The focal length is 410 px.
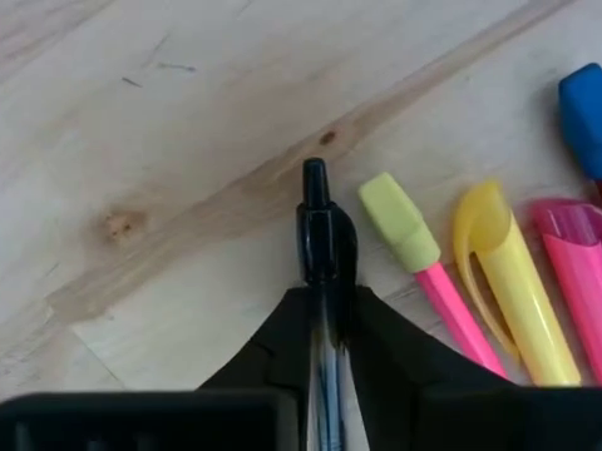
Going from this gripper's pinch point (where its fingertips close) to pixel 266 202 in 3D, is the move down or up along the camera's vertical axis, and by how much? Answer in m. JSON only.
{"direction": "up", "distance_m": 0.026}

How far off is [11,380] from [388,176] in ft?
0.427

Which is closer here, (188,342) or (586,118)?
(586,118)

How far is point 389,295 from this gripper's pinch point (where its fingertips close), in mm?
19

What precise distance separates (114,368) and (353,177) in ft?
0.300

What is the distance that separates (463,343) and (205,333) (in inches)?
2.87

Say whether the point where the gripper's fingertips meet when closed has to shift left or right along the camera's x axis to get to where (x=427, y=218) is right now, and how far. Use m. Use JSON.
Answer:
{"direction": "right", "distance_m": 0.027}

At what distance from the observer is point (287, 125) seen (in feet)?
0.338

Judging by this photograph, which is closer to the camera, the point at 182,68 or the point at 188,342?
the point at 182,68

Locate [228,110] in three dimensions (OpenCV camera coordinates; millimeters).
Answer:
(-18, -29, 102)

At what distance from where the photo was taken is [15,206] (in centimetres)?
10.8

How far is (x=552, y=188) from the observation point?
107 millimetres

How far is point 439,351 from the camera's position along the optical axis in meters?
0.071

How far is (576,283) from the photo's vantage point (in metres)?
0.109

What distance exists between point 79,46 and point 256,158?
51 mm

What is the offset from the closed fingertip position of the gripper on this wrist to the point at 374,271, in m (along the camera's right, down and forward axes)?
(0.014, -0.008, 0.003)

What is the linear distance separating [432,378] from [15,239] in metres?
0.113

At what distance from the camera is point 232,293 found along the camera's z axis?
11.5 cm

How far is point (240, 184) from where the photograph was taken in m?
0.107

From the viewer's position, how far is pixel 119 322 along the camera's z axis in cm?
11.7

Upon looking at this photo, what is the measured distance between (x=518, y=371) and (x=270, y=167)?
0.301 ft

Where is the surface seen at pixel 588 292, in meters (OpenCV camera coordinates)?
(0.075, 0.018, 0.108)

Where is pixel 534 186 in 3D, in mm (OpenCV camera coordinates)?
(61, -10, 107)

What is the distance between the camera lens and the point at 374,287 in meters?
0.114
